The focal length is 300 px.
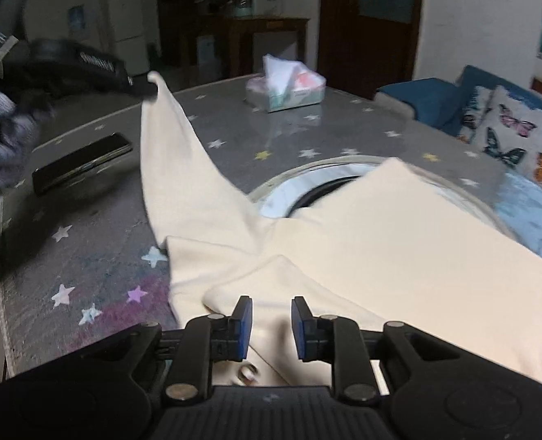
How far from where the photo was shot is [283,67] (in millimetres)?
497

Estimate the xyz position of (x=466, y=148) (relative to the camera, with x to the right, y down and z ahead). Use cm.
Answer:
(34.8, -13.1, 44.7)

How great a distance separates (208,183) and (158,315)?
0.141m

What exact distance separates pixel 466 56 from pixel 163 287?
204.9cm

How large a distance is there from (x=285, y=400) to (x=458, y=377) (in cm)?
3.8

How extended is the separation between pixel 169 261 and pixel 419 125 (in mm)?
508

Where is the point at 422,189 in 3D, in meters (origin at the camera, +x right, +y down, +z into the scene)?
(0.180, -0.038, 0.329)

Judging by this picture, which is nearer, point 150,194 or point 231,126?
point 150,194

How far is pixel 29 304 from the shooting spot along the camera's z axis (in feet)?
0.656

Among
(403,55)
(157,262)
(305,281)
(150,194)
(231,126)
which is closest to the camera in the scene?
(305,281)

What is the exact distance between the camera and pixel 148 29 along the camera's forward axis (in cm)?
371.4

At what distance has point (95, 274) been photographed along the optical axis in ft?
0.763

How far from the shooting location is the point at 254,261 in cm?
23.6

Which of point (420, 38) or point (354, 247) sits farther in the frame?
point (420, 38)

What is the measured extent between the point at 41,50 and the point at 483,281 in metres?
0.399

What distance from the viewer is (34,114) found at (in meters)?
0.164

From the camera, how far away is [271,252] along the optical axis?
0.247 m

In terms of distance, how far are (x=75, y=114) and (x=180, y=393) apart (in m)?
3.698

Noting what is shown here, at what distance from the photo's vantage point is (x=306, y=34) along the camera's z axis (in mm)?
2215

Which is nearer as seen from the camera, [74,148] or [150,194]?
[150,194]

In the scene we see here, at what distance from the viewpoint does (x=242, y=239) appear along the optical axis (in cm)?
25.9

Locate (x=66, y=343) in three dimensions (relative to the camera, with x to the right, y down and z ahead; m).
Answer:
(-0.157, 0.093, 0.178)

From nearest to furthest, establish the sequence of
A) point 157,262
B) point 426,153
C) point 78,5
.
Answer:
1. point 157,262
2. point 426,153
3. point 78,5
